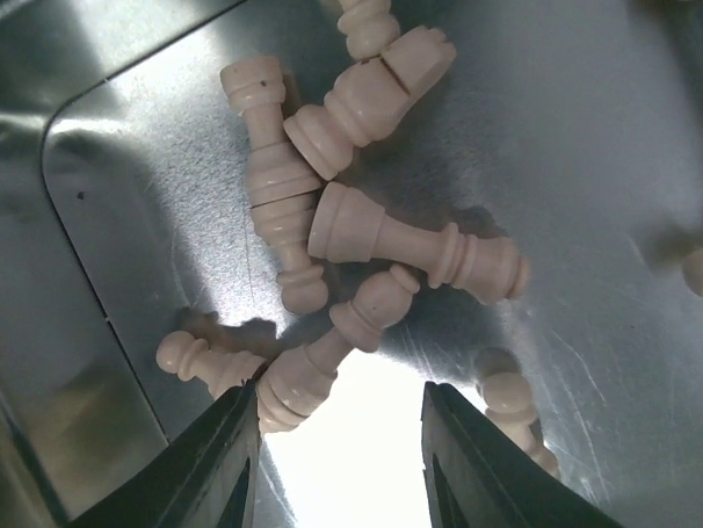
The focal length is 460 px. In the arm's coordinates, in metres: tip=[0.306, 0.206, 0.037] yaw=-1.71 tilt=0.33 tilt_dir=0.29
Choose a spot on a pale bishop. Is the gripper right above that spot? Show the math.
Pale bishop: at (332, 355)
Spot straight below the gripper: (353, 361)
Error right in the image: about -0.004 m
Error up in the image: about 0.006 m
Image right, in the arm's axes = (cos(yaw), sin(yaw)) = (cos(-1.71), sin(-1.71)) = (-0.139, -0.990)
Image up, in the arm's axes = (-sin(yaw), cos(yaw)) = (0.990, -0.139)
Move = error right * image right + error up * image up = -0.004 * (-0.139, -0.990) + 0.006 * (0.990, -0.139) = (0.006, 0.003) m
New position = tip + move = (0.306, 0.206) + (0.006, 0.003) = (0.312, 0.209) m
Length of the move = sqrt(0.006^2 + 0.003^2) = 0.007 m
Lined up (within 0.02 m)? 0.007 < 0.02, so yes
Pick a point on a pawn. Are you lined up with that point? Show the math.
Pawn: at (506, 402)
Spot straight below the gripper: (353, 361)
Error right in the image: about 0.037 m
Error up in the image: about -0.004 m
Image right, in the arm's axes = (cos(yaw), sin(yaw)) = (cos(-1.71), sin(-1.71)) = (-0.139, -0.990)
Image up, in the arm's axes = (-sin(yaw), cos(yaw)) = (0.990, -0.139)
Move = error right * image right + error up * image up = 0.037 * (-0.139, -0.990) + (-0.004) * (0.990, -0.139) = (-0.009, -0.036) m
New position = tip + move = (0.306, 0.206) + (-0.009, -0.036) = (0.297, 0.170) m
Length of the move = sqrt((-0.009)^2 + (-0.036)^2) = 0.037 m
Lined up (within 0.02 m)? 0.037 >= 0.02, so no
